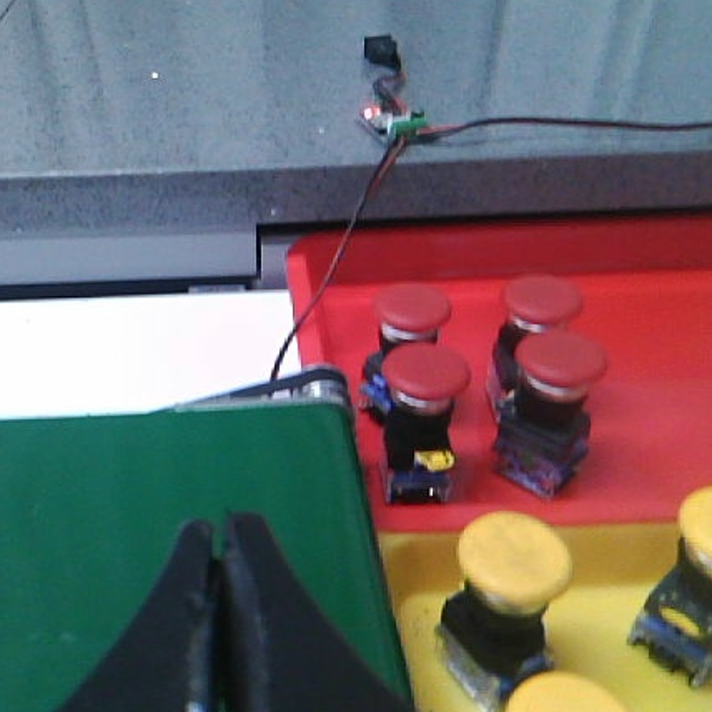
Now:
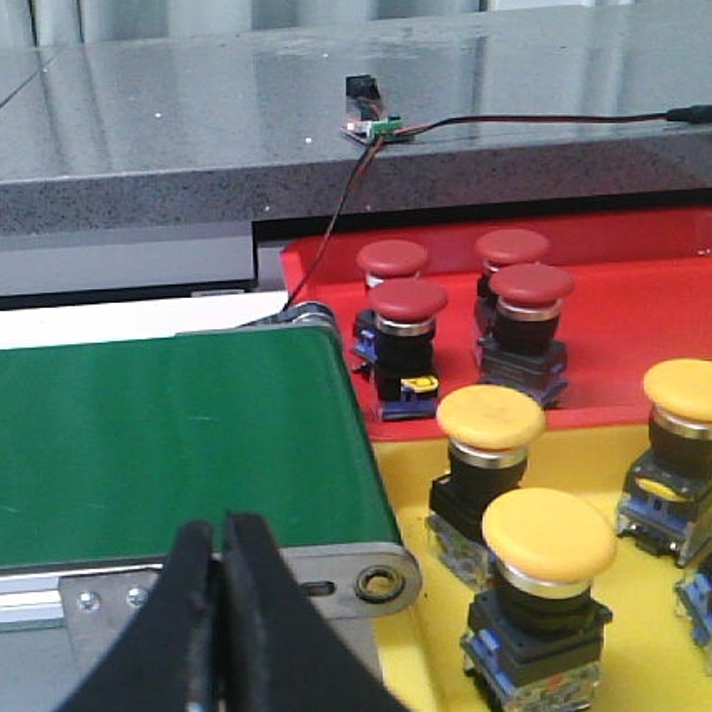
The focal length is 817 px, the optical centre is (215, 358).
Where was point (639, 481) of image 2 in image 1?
[662, 610]
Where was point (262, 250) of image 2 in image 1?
[265, 247]
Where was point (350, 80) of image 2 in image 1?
[369, 41]
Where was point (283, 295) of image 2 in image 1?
[287, 304]
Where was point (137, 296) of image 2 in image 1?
[130, 290]
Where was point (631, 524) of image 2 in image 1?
[646, 636]
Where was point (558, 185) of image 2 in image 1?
[590, 196]
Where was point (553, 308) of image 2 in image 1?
[580, 388]
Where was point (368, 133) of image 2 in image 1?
[388, 131]
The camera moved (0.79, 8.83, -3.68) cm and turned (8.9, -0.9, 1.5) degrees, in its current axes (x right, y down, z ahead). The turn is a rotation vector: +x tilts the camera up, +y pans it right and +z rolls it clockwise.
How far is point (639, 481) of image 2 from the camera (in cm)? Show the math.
Same point in image 1: (662, 610)
Lens distortion: small
Without the rotation = (662, 610) rotated by (-8.9, 0.9, -1.5) degrees = (716, 747)
Parallax in y = 747 - 481 = 266 px
Pixels from centre = 747 - 358 = 389 px
Depth = (focal length * move down - pixels from centre * move ahead) / parallax = (817 * 8.83 - 389 * (-3.68)) / 266 = (7214.11 - (-1431.52)) / 266 = 8645.63 / 266 = 32.5 cm
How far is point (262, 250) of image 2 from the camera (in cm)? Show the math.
Same point in image 1: (265, 247)
Lens distortion: small
Without the rotation = (265, 247) rotated by (-8.9, 0.9, -1.5) degrees = (276, 373)
Parallax in y = 373 - 250 = 123 px
Pixels from centre = 373 - 358 = 15 px
Depth = (focal length * move down - pixels from centre * move ahead) / parallax = (817 * 8.83 - 15 * (-3.68)) / 123 = (7214.11 - (-55.2)) / 123 = 7269.31 / 123 = 59.1 cm
